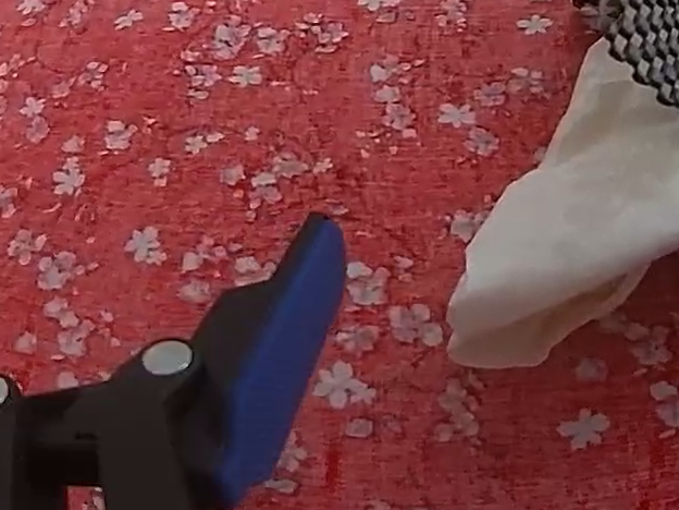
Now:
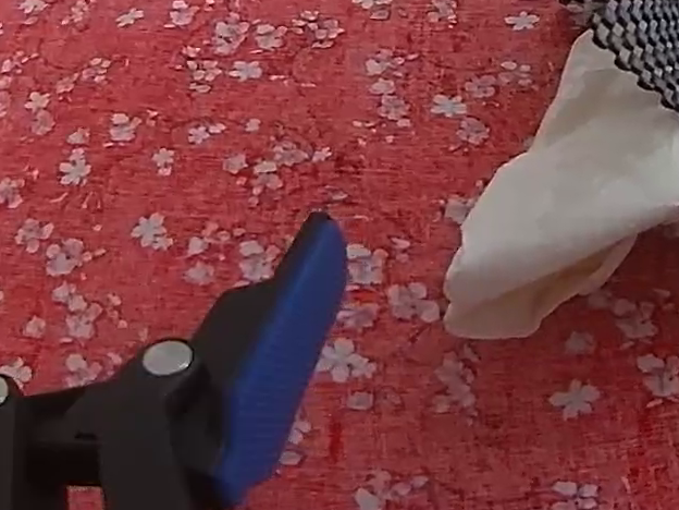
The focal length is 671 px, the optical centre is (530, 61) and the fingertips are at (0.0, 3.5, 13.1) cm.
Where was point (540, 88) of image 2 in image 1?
[552, 96]
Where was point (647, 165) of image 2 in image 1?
[666, 185]
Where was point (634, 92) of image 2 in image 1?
[653, 107]
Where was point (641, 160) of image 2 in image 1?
[660, 180]
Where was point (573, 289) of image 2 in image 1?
[587, 314]
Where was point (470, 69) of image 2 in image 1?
[479, 75]
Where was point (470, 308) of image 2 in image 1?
[477, 335]
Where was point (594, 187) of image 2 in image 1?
[611, 209]
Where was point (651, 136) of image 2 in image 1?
[670, 154]
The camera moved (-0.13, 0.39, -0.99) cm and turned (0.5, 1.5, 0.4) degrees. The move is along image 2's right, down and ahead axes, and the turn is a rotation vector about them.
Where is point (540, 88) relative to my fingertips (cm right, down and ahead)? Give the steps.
Same point in image 1: (552, 96)
Lens distortion: small
Corrected for the turn = (552, 96) rotated by (-0.5, -1.5, -0.4) degrees = (535, 102)
Parallax in y = 102 − 88 = 14 px
Pixels from centre = 102 − 61 = 41 px
Depth = (focal length × move down − pixels from centre × move ahead) ÷ parallax = (671 × 0.39 − 41 × (-0.99)) ÷ 14 = (261.69 − (-40.59)) ÷ 14 = 302.28 ÷ 14 = 21.6 cm
Right of the camera = (x − centre x) × depth ÷ focal length = (540 − 530) × 21.6 ÷ 671 = 0.3 cm
Down from the camera = (y − centre y) × depth ÷ focal length = (88 − 61) × 21.6 ÷ 671 = 0.9 cm
From the fingertips = (right, down, depth) − fingertips = (0.3, 0.9, 21.6) − (0.0, 3.5, 13.1) = (0.3, -2.6, 8.5) cm
Between the fingers? no
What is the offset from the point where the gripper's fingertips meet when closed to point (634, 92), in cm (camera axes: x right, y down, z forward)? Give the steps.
Same point in image 1: (653, 107)
Lens distortion: small
Corrected for the turn = (653, 107) rotated by (-0.5, -1.5, -0.4) degrees = (635, 112)
Parallax in y = 112 − 92 = 20 px
Pixels from centre = 112 − 61 = 51 px
Depth = (focal length × move down − pixels from centre × move ahead) ÷ parallax = (671 × 0.39 − 51 × (-0.99)) ÷ 20 = (261.69 − (-50.49)) ÷ 20 = 312.18 ÷ 20 = 15.6 cm
Right of the camera = (x − centre x) × depth ÷ focal length = (634 − 530) × 15.6 ÷ 671 = 2.4 cm
Down from the camera = (y − centre y) × depth ÷ focal length = (92 − 61) × 15.6 ÷ 671 = 0.7 cm
From the fingertips = (right, down, depth) − fingertips = (2.4, 0.7, 15.6) − (0.0, 3.5, 13.1) = (2.4, -2.8, 2.5) cm
Between the fingers? no
